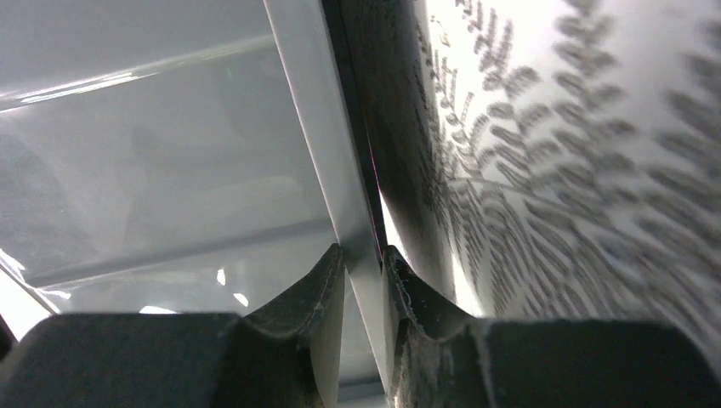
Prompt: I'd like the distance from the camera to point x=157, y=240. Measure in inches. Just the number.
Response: 7.4

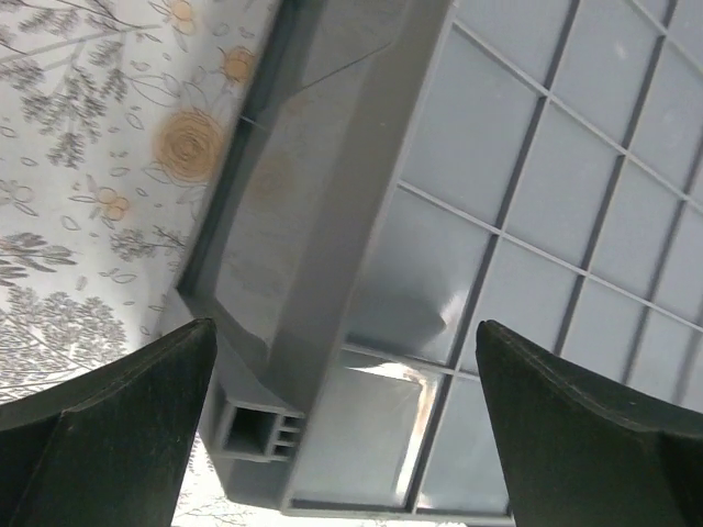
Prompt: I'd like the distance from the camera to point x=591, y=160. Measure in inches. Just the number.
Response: 6.7

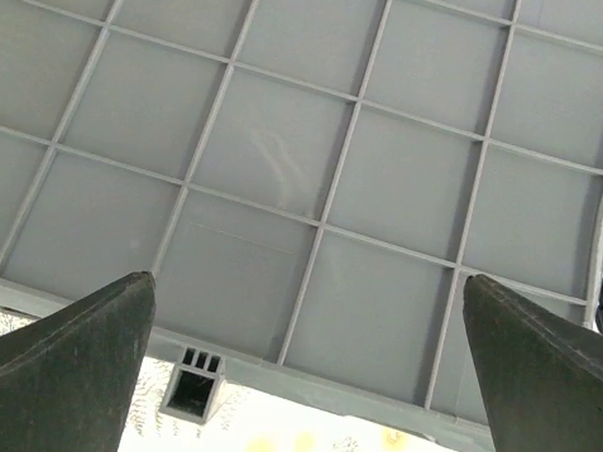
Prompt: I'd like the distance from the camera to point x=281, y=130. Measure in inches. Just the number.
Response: 8.1

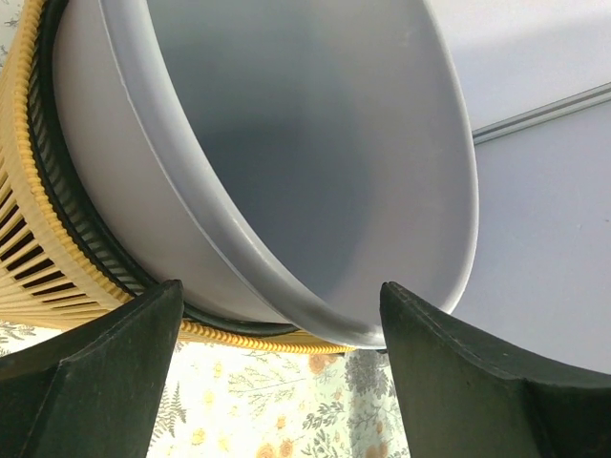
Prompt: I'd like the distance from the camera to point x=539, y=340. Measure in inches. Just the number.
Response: 33.8

